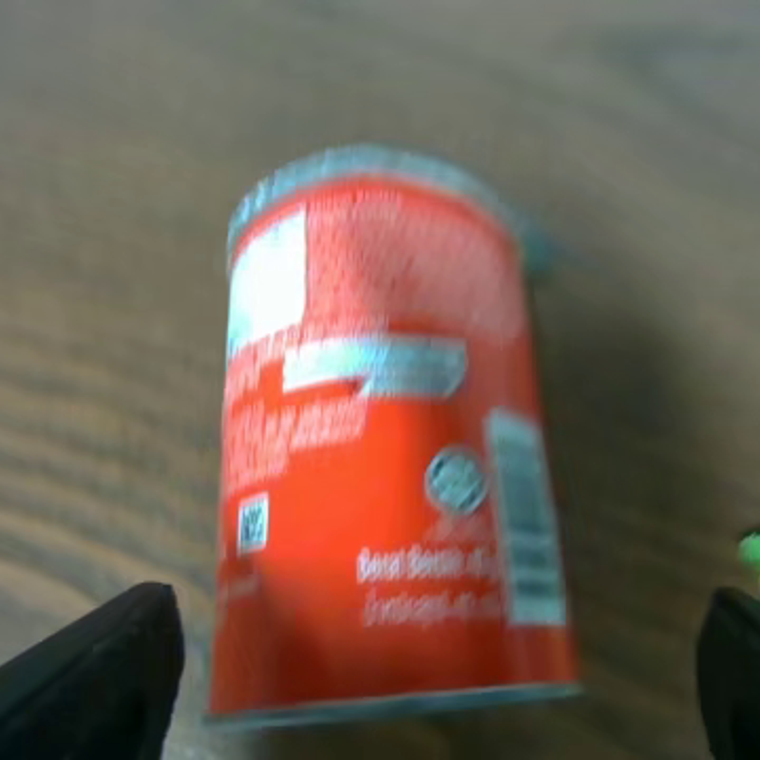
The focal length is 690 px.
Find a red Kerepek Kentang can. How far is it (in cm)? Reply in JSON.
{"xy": [391, 583], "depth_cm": 10.3}
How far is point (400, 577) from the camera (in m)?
0.104
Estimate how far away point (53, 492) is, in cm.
16.9
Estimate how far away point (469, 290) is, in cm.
13.2
